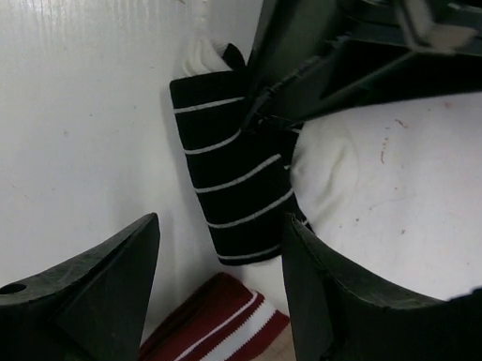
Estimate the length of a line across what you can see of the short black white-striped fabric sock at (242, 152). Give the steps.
Real size: about 8.0 cm
Endpoints: (220, 73), (273, 257)
Size in the image = sqrt((273 - 220)^2 + (257 - 73)^2) = 191 px
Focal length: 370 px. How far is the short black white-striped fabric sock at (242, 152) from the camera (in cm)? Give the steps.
Distance from the camera = focal length * real size / size in the image = 370 * 8.0 / 191 = 15.5 cm
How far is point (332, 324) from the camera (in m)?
0.072
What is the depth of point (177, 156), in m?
0.171
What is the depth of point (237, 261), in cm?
16.2
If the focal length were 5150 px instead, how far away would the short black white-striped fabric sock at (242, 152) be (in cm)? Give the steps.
Distance from the camera = focal length * real size / size in the image = 5150 * 8.0 / 191 = 215.7 cm
